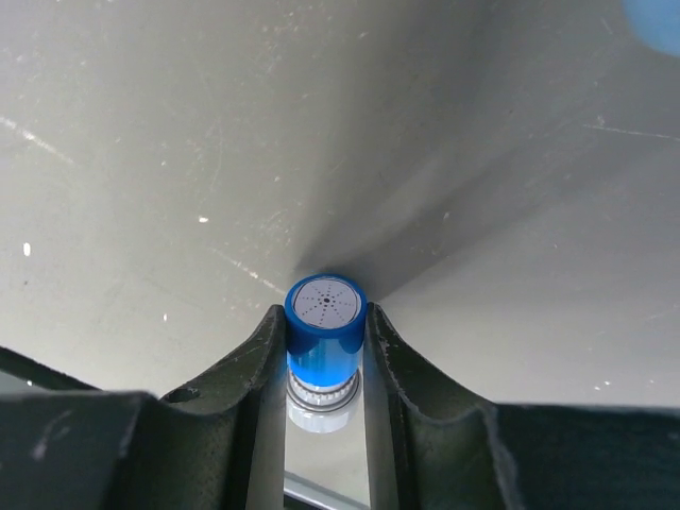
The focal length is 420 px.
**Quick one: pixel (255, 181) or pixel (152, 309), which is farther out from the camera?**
pixel (152, 309)

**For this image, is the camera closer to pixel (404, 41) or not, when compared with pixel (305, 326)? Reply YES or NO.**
YES

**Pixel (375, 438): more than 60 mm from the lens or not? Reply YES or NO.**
YES

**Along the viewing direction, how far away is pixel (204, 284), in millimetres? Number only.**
168

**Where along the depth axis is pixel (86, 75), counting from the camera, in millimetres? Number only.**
111

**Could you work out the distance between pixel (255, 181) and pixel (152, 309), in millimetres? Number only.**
99

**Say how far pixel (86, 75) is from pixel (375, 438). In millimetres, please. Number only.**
118

